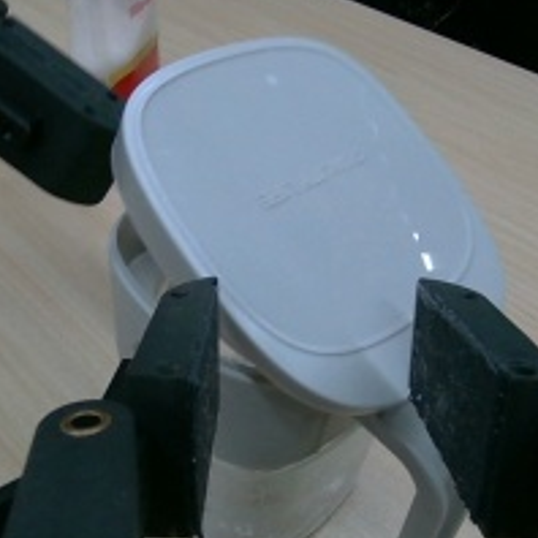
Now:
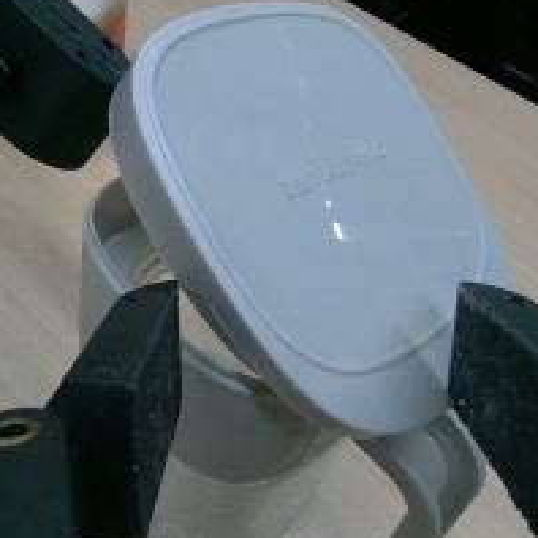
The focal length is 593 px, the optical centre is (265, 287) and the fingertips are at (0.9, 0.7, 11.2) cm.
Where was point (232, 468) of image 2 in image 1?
[253, 456]
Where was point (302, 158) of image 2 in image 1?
[280, 173]
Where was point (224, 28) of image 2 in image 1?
[206, 69]
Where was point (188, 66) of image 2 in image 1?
[174, 106]
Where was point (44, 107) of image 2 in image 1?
[62, 155]
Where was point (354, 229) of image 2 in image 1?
[330, 231]
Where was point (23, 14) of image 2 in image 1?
[38, 83]
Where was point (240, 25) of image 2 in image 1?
[222, 65]
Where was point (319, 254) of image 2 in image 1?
[297, 255]
